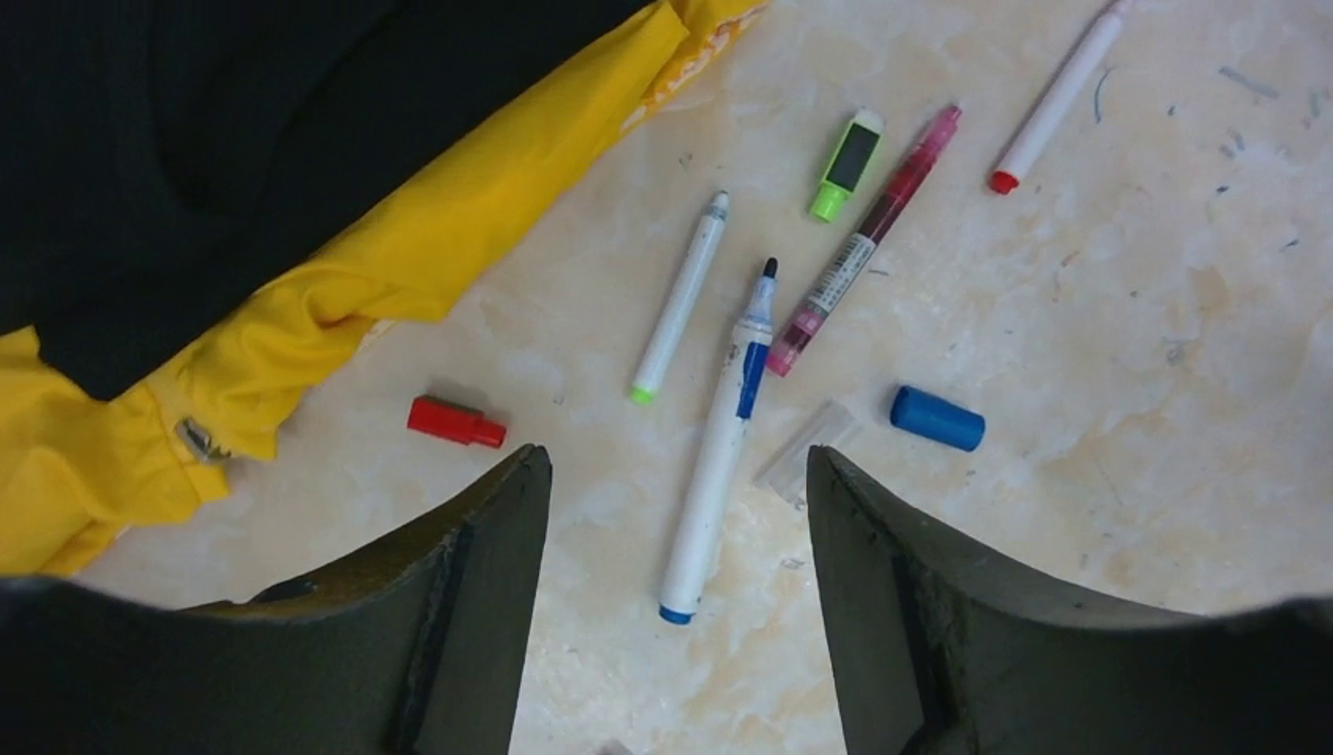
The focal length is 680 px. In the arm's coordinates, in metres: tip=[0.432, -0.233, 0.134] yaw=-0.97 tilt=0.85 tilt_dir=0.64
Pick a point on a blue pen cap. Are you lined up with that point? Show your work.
Blue pen cap: pixel (923, 416)
Where the gripper would land if lowered straight down: (690, 423)
Gap right in the image: about 0.084 m
Gap up in the image: about 0.004 m
Image right, in the arm's axes = (cos(yaw), sin(yaw)) = (cos(-0.97), sin(-0.97)) = (0.565, -0.825)
Image up, in the arm's axes = (-sin(yaw), cos(yaw)) = (0.825, 0.565)
Move = gap right * image right + gap up * image up = 0.084 * (0.565, -0.825) + 0.004 * (0.825, 0.565) = (0.051, -0.067) m
Goal = tip + move = (0.432, -0.233) + (0.051, -0.067) = (0.483, -0.300) m
Distance to move = sqrt(0.051^2 + (-0.067)^2) = 0.084 m
Lined up (within 0.02 m)? 0.084 >= 0.02, so no
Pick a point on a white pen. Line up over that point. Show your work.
White pen: pixel (752, 334)
Where the gripper would land if lowered straight down: (690, 423)
Gap right in the image: about 0.023 m
Gap up in the image: about 0.033 m
Image right, in the arm's axes = (cos(yaw), sin(yaw)) = (cos(-0.97), sin(-0.97)) = (0.565, -0.825)
Image up, in the arm's axes = (-sin(yaw), cos(yaw)) = (0.825, 0.565)
Move = gap right * image right + gap up * image up = 0.023 * (0.565, -0.825) + 0.033 * (0.825, 0.565) = (0.040, 0.000) m
Goal = tip + move = (0.432, -0.233) + (0.040, 0.000) = (0.472, -0.233) m
Distance to move = sqrt(0.040^2 + 0.000^2) = 0.040 m
Lined up to begin with (within 0.02 m)? 0.040 >= 0.02, so no
